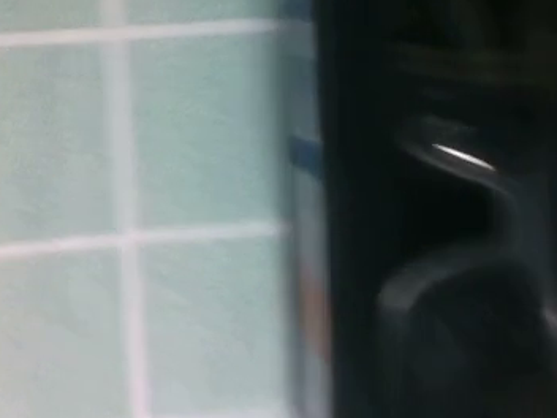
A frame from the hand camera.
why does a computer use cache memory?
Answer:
It keeps frequently used data close to the CPU so it can be read faster than from main memory.
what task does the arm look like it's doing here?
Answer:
No clear task is visible, just a close view of a tiled surface beside something dark.
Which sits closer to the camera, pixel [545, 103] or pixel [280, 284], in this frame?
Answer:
Pixel [545, 103].
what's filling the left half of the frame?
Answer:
pale green tiles with white grout lines
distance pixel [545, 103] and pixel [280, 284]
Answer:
7.8 cm.
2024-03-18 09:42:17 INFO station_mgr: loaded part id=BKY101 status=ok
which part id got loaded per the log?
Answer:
BKY101
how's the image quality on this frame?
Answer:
blurry, with the right side very dark
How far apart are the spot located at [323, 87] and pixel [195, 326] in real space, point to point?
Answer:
6.9 cm.
